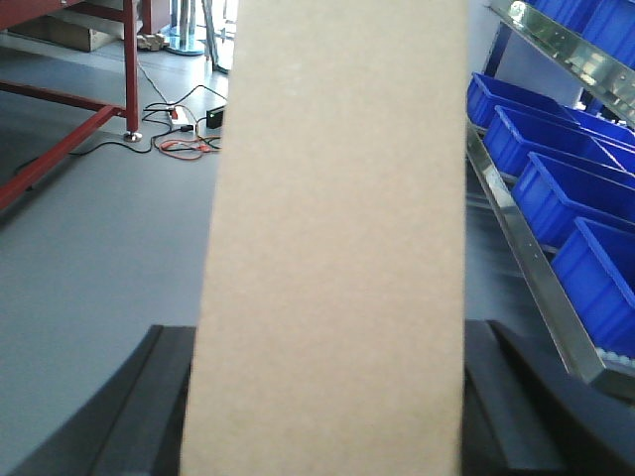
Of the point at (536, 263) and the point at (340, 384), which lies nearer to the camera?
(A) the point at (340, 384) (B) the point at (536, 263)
A
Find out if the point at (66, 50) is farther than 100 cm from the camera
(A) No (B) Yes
B
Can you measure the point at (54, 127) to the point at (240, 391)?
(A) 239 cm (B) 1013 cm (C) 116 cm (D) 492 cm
A
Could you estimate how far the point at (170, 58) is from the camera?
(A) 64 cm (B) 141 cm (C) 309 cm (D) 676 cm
C
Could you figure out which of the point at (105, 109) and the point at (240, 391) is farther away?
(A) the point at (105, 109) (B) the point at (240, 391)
A
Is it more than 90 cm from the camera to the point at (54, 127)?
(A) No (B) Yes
B
